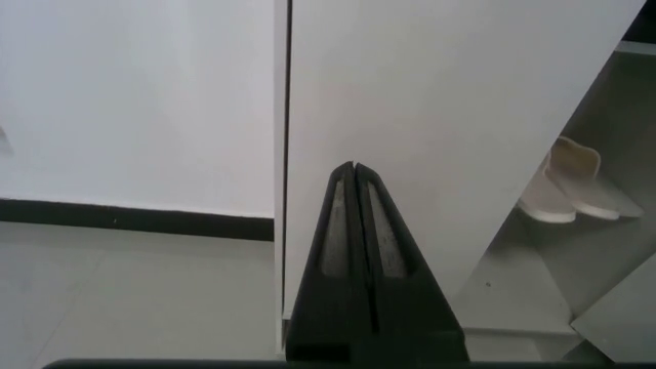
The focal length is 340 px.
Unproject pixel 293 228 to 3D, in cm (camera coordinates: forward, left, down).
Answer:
(33.7, 3.3, 4.1)

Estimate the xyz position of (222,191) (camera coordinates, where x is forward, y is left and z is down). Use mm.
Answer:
(659, 202, 7)

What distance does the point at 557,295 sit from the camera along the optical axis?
55.6 centimetres

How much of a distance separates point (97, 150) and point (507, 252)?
767 millimetres

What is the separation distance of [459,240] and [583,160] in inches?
10.14

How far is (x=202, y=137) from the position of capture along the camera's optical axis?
1.916 ft

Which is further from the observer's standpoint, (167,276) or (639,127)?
(167,276)

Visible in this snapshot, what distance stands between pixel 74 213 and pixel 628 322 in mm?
964

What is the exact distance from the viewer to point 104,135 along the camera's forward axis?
0.585m

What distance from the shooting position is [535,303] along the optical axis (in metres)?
0.543

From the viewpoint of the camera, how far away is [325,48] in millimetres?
224

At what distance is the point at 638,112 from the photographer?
453 millimetres

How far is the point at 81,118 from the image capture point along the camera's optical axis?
565 millimetres

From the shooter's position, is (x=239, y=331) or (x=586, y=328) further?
(x=239, y=331)

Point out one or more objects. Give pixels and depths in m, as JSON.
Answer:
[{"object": "white slippers", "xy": [568, 190], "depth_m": 0.422}]

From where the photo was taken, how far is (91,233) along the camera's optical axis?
712mm

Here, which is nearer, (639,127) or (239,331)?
(639,127)

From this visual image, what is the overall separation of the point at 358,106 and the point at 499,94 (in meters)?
0.106
